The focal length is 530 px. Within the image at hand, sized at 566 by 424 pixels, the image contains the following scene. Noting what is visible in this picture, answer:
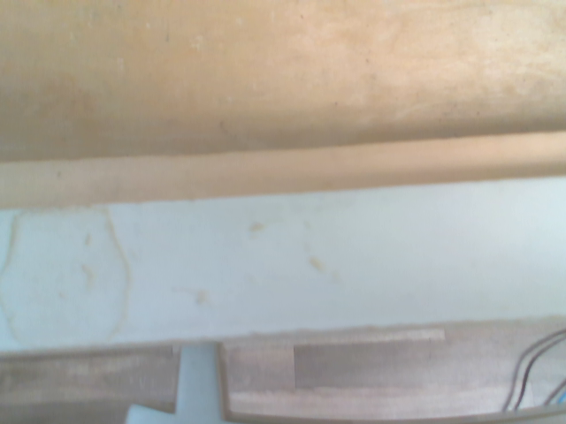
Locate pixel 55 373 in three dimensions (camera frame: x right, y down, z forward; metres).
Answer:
(-0.369, 0.267, 0.872)

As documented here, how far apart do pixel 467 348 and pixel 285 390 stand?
0.302 m

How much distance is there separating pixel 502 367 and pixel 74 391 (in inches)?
26.99

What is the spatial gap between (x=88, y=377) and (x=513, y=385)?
0.678 m

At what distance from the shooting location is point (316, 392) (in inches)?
33.92

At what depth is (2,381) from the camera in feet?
2.853

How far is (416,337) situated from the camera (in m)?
0.878

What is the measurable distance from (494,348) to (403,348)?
0.146 m

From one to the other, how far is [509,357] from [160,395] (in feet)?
1.850

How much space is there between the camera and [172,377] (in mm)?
869

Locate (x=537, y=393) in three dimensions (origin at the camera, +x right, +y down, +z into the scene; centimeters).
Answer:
(40.1, 29.6, 85.8)

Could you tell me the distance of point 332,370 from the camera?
2.849ft

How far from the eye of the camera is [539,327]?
88.0 centimetres

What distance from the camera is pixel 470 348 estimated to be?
874mm

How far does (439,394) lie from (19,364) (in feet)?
2.217

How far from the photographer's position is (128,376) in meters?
0.869

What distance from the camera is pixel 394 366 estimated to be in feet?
2.852

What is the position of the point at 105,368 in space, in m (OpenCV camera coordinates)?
(-0.288, 0.260, 0.872)
